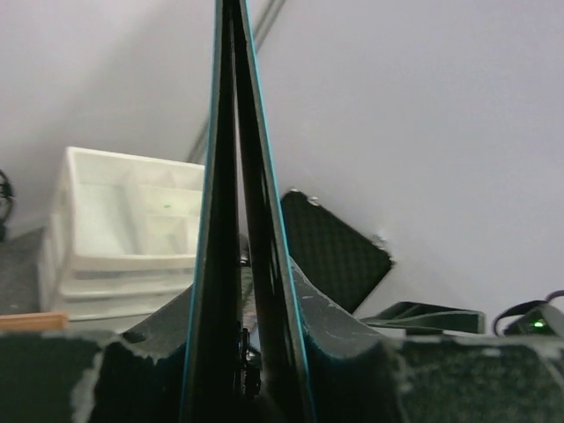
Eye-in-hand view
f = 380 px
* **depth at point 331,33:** 80.7 cm.
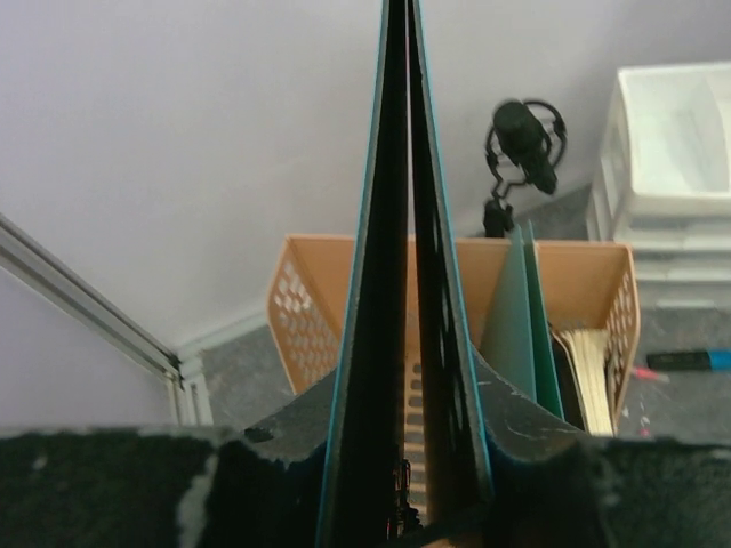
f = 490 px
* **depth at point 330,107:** 59.1 cm.
